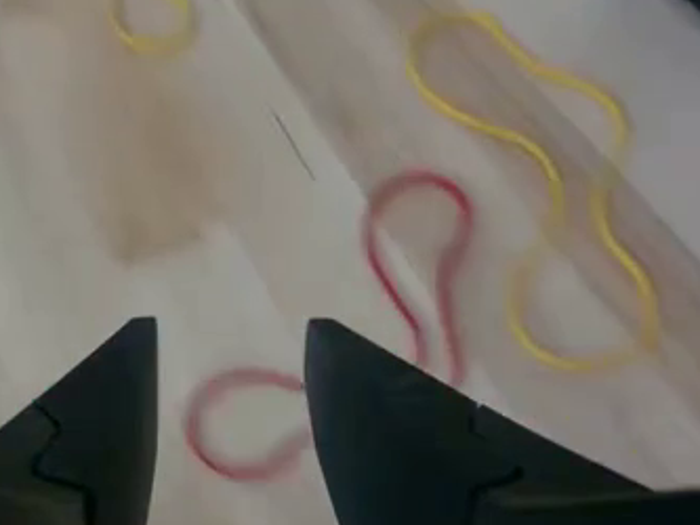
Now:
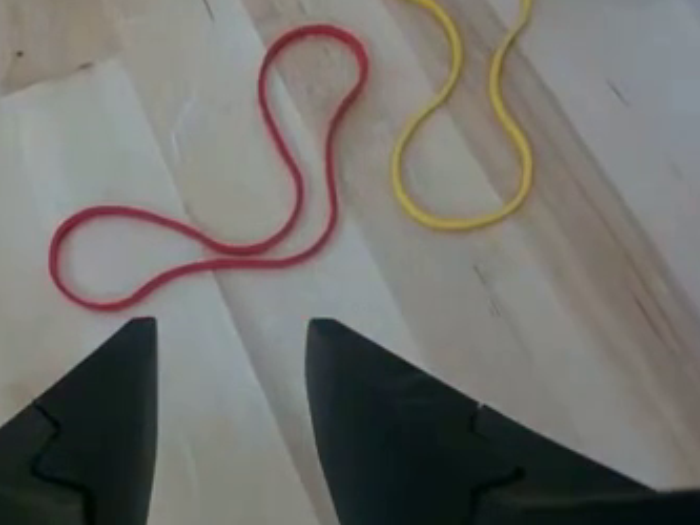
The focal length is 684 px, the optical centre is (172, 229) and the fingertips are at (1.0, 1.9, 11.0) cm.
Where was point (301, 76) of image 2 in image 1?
[405, 227]
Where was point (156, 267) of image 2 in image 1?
[287, 431]
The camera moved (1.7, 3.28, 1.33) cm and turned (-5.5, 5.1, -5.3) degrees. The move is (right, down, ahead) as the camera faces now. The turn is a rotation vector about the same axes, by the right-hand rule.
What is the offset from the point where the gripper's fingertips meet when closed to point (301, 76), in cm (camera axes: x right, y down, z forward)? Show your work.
Match in image 1: (405, 227)
Lens distortion: small
Corrected for the turn = (405, 227) rotated by (5.5, -5.1, 5.3) degrees = (342, 180)
Disparity in y = 180 - 76 = 104 px
Pixels from centre = 180 - 229 = -49 px
Depth = (focal length · move down - pixels from centre · move ahead) / disparity = (684 · 3.28 - (-49) · 1.33) / 104 = (2243.52 - (-65.17)) / 104 = 2308.69 / 104 = 22.2 cm
Right of the camera = (x - centre x) · depth / focal length = (301 - 172) · 22.2 / 684 = 4.2 cm
Down from the camera = (y - centre y) · depth / focal length = (76 - 229) · 22.2 / 684 = -5.0 cm
Offset = (right, down, depth) - fingertips = (4.2, -5.0, 22.2) - (1.0, 1.9, 11.0) = (3.2, -6.9, 11.2) cm
Between the fingers? no
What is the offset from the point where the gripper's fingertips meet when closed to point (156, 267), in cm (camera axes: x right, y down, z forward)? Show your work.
Match in image 1: (287, 431)
Lens distortion: small
Corrected for the turn = (287, 431) rotated by (5.5, -5.1, 5.3) degrees = (208, 366)
Disparity in y = 366 - 267 = 99 px
Pixels from centre = 366 - 229 = 137 px
Depth = (focal length · move down - pixels from centre · move ahead) / disparity = (684 · 3.28 - 137 · 1.33) / 99 = (2243.52 - 182.21) / 99 = 2061.31 / 99 = 20.8 cm
Right of the camera = (x - centre x) · depth / focal length = (156 - 172) · 20.8 / 684 = -0.5 cm
Down from the camera = (y - centre y) · depth / focal length = (267 - 229) · 20.8 / 684 = 1.2 cm
Offset = (right, down, depth) - fingertips = (-0.5, 1.2, 20.8) - (1.0, 1.9, 11.0) = (-1.5, -0.7, 9.8) cm
Between the fingers? no
